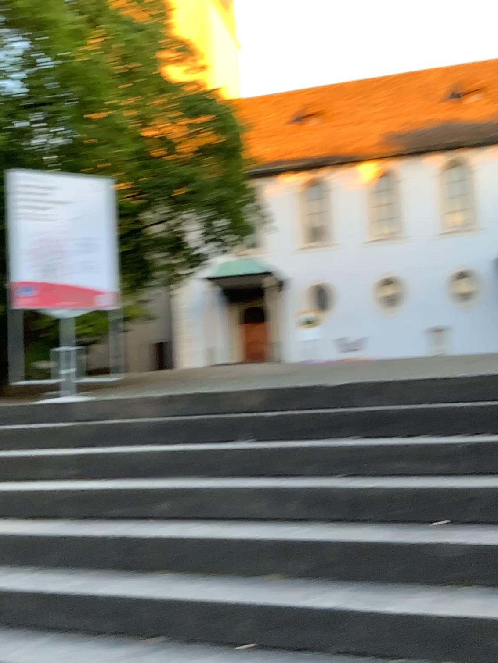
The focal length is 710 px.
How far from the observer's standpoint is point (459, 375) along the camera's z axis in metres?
3.98

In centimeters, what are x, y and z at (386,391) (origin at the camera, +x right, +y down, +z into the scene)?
(75, 33, 387)

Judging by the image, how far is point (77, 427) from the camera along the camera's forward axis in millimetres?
4397

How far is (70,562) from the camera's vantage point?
3.00 metres

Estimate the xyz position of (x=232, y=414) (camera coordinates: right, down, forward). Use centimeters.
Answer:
(-10, 47, 396)

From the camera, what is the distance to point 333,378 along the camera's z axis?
422cm

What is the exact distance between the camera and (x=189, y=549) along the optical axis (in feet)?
9.58

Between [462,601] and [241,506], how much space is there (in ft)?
3.88

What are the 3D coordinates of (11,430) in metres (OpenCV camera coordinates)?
(-1.54, 0.65, 4.52)

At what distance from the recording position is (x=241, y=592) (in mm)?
2578

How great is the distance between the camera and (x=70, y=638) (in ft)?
8.35

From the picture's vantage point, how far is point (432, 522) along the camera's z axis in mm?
2778

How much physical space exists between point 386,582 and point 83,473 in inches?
75.6

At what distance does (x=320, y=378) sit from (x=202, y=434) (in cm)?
87

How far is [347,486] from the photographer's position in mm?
3066

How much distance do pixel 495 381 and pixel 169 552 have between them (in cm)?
201
